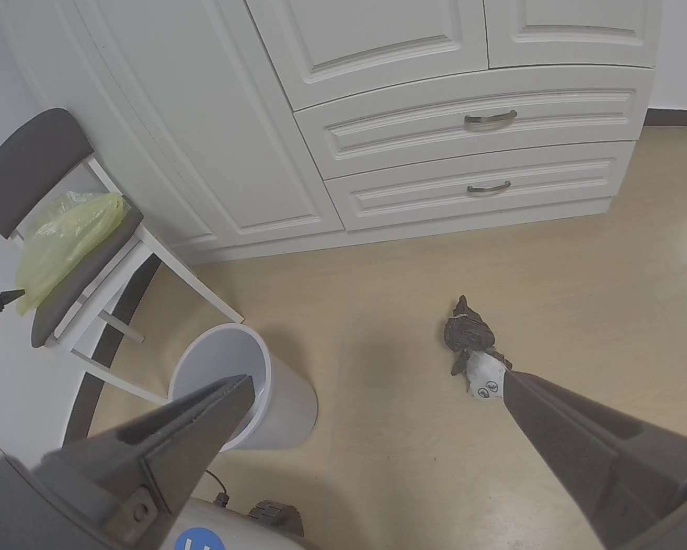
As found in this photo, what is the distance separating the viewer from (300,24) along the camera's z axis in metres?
0.353

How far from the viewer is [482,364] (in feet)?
1.515

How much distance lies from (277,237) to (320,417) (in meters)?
0.537

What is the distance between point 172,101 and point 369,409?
0.813 meters

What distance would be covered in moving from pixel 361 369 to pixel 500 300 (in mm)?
367

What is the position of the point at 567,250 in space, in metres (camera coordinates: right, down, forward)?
(0.594, -0.052, 0.576)

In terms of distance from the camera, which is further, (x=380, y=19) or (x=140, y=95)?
(x=140, y=95)

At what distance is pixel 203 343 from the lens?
50.4cm

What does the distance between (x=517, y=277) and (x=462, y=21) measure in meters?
0.576

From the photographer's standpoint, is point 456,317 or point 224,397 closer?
point 224,397

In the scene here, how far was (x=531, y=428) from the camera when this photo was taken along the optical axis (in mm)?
70

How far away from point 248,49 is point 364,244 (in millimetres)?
602

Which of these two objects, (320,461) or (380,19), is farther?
(320,461)

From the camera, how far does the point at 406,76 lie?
0.408 meters

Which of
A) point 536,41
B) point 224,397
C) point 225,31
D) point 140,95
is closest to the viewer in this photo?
point 224,397

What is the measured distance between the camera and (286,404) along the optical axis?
44.9 centimetres

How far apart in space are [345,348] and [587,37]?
0.843 m

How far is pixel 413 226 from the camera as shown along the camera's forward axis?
743 millimetres

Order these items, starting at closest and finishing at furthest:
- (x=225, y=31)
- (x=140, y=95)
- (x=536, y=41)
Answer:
1. (x=536, y=41)
2. (x=225, y=31)
3. (x=140, y=95)

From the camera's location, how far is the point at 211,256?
1002 mm

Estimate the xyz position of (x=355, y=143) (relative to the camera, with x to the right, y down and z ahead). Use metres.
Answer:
(0.022, -0.281, 0.541)

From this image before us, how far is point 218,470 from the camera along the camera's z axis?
1.860ft

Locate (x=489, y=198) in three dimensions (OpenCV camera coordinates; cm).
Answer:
(36.9, -19.0, 60.8)
